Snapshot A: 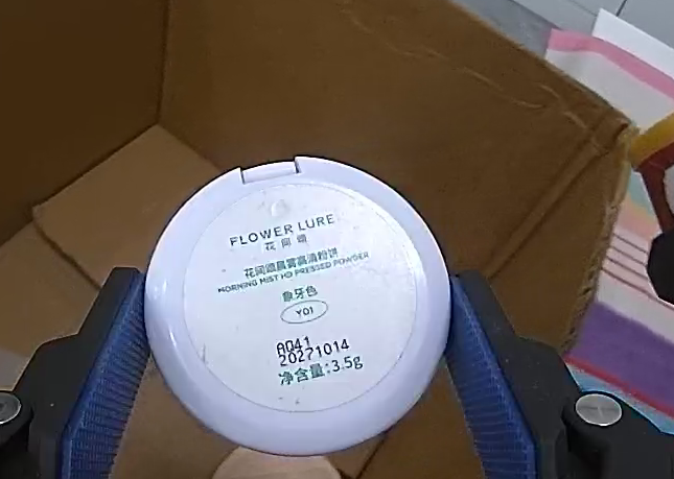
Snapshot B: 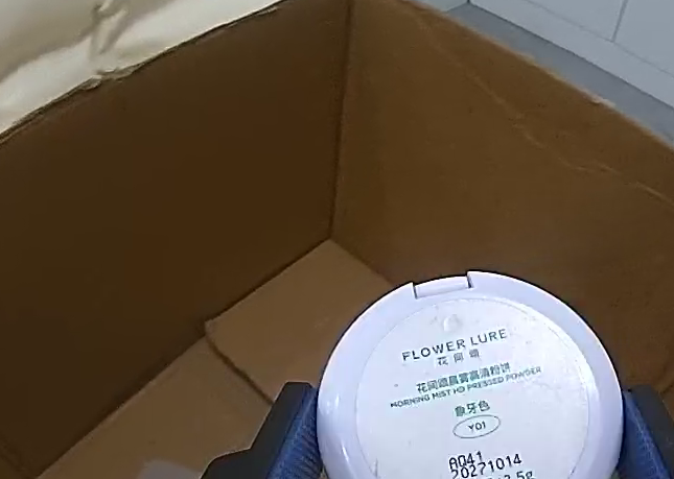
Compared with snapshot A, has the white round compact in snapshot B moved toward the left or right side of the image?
right

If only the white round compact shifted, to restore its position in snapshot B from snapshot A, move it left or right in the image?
right

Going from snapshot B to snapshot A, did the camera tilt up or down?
down

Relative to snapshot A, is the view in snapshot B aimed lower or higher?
higher

